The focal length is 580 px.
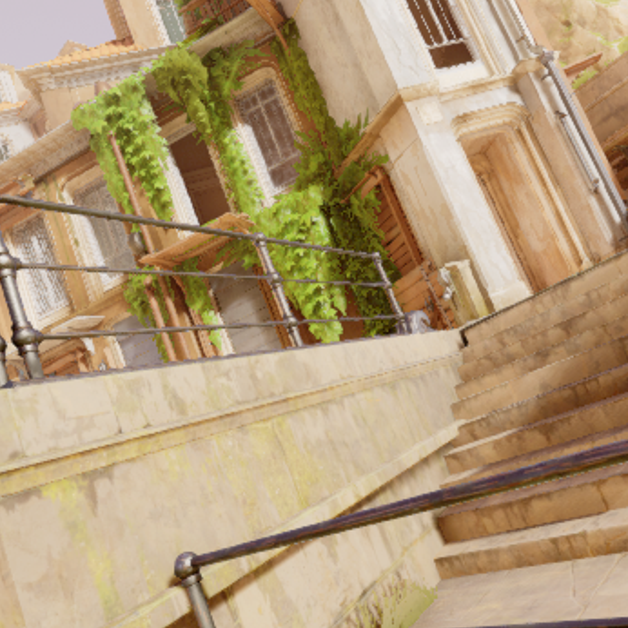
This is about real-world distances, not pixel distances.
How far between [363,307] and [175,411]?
964cm

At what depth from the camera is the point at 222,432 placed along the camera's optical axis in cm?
314

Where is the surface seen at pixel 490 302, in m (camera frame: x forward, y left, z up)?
(9.74, -3.11, 0.21)

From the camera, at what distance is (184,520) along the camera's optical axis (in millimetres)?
2737

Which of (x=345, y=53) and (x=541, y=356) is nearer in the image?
(x=541, y=356)

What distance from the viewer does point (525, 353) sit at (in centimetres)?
563

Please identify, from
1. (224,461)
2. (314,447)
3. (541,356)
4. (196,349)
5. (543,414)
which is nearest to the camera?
(224,461)

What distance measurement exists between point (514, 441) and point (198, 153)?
1548 centimetres

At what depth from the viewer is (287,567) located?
10.1ft

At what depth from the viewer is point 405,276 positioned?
11.8 m

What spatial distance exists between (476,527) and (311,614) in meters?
1.72

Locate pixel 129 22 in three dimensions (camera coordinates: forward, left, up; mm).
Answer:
(20191, 5890, 9622)

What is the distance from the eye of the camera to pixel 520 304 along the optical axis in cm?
648

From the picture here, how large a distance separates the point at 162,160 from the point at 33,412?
13.3 m

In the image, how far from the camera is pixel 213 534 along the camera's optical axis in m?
2.82

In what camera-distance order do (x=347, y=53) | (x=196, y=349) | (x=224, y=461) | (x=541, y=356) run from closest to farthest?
1. (x=224, y=461)
2. (x=541, y=356)
3. (x=347, y=53)
4. (x=196, y=349)

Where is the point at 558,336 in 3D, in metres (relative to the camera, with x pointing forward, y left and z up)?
(5.36, -2.38, -0.22)

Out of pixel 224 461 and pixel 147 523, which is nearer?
pixel 147 523

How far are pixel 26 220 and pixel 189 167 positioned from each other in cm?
468

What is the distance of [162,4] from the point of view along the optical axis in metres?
21.3

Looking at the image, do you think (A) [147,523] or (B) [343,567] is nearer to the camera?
(A) [147,523]

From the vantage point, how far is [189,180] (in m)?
18.7

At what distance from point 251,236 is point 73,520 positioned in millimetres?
2614
